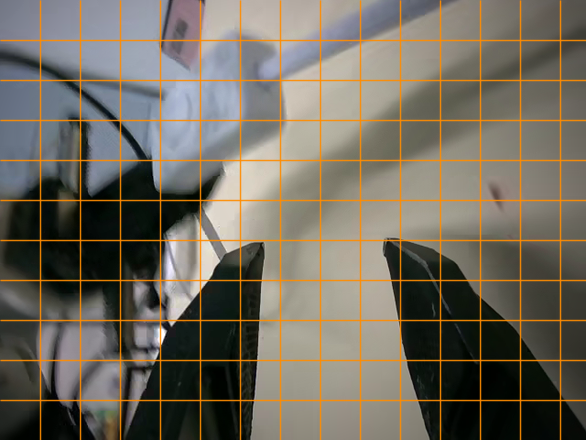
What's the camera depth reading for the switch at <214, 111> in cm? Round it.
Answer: 11 centimeters
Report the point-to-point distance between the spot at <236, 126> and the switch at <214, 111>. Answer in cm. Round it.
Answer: 1 centimeter
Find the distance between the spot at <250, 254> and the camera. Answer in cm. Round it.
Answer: 9 centimeters
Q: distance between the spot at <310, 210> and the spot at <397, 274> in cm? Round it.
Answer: 11 centimeters
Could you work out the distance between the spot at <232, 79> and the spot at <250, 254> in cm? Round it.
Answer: 5 centimeters
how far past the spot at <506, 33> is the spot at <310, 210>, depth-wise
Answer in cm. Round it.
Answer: 9 centimeters
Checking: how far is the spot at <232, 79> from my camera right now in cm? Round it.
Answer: 11 centimeters
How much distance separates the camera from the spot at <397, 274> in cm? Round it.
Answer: 10 centimeters
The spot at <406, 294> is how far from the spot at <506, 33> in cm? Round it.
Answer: 9 centimeters
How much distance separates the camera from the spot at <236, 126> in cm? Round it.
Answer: 11 centimeters
